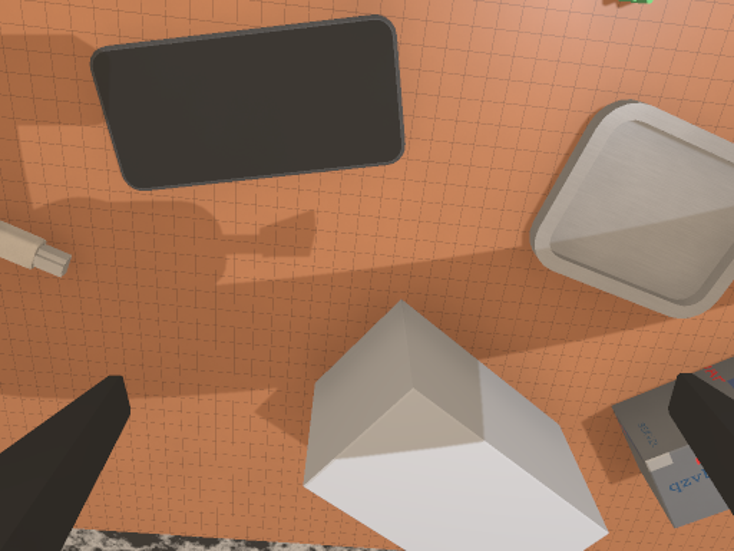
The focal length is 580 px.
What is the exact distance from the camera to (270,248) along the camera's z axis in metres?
0.319

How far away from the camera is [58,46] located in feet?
0.896

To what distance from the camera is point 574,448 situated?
38.3cm

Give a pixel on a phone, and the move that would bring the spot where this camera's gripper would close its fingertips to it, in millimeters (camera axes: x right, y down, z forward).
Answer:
(253, 102), offset (-61, -106, 160)

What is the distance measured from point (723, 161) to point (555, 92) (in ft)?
0.314

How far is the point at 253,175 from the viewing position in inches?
11.52

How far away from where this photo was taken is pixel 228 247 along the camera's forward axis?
318 mm

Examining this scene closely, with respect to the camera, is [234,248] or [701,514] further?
[701,514]

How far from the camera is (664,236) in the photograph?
0.315 metres

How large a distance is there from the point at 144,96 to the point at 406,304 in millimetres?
172

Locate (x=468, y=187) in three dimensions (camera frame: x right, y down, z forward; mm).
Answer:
(53, -46, 305)

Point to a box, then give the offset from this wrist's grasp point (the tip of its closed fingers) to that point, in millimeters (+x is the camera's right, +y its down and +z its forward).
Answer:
(442, 449), offset (29, 58, 155)

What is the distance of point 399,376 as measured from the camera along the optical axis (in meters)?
0.274

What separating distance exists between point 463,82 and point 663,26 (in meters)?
0.095

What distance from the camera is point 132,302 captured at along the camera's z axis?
332mm

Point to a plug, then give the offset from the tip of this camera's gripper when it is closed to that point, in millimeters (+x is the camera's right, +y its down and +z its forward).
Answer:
[32,250], offset (-182, -37, 188)

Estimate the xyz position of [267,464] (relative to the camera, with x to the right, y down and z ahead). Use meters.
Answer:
(-0.066, 0.125, 0.386)

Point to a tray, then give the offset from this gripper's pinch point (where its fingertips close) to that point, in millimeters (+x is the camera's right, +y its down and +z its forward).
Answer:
(644, 211), offset (141, -57, 191)

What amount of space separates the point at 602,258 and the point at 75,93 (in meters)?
0.285

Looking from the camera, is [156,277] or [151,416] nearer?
[156,277]

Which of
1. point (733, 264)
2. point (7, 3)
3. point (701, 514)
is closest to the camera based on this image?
point (7, 3)
